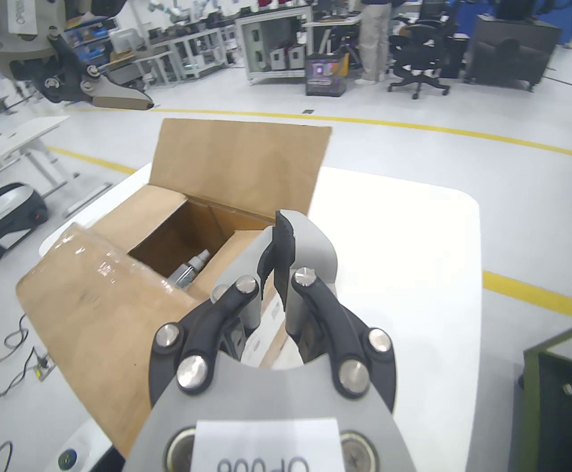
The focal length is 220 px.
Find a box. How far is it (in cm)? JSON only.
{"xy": [96, 299], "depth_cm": 21.7}
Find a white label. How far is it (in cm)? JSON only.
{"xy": [295, 444], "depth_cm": 4.4}
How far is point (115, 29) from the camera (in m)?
4.192
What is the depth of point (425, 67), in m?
2.110
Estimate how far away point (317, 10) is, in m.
2.406
